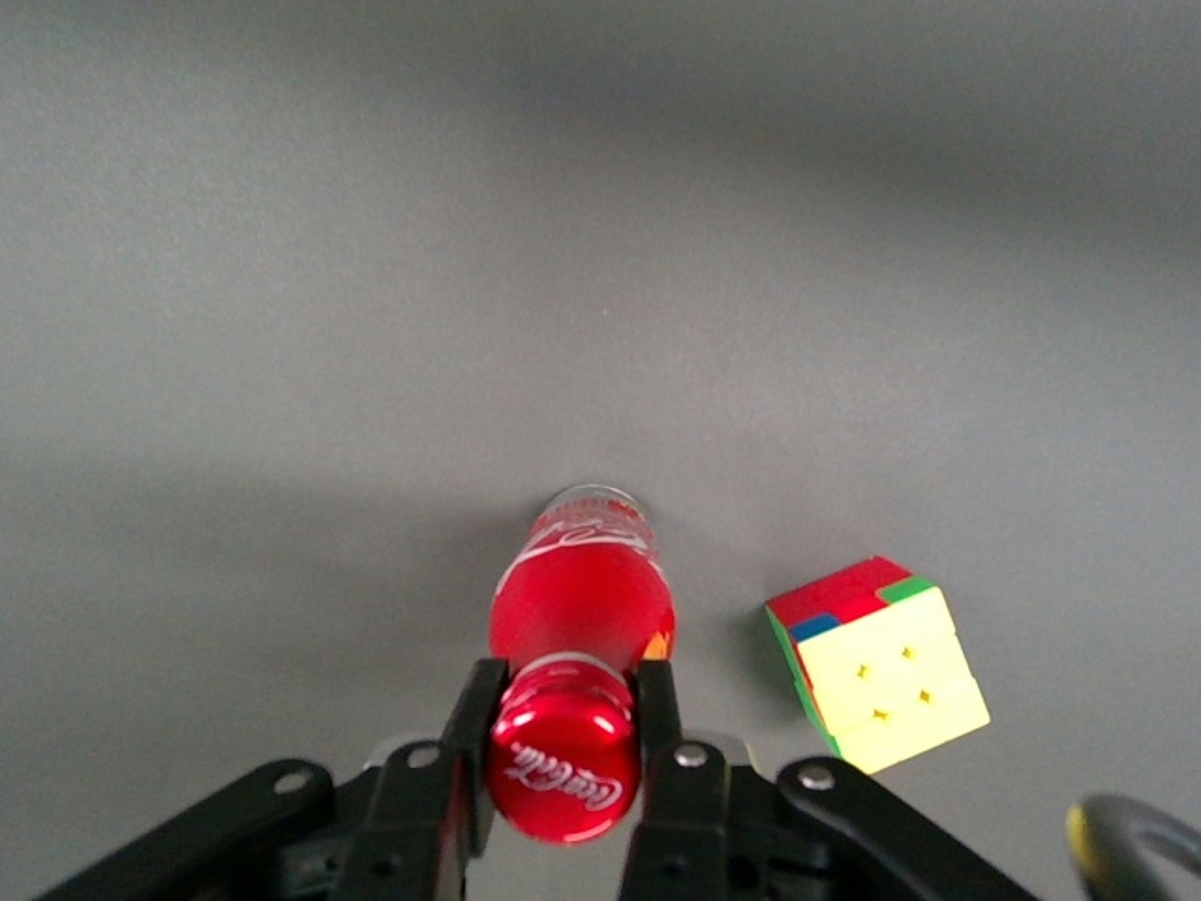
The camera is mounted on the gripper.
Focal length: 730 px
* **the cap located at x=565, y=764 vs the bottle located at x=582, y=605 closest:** cap
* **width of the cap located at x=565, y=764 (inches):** 1.0
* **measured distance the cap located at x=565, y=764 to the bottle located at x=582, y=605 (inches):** 1.7
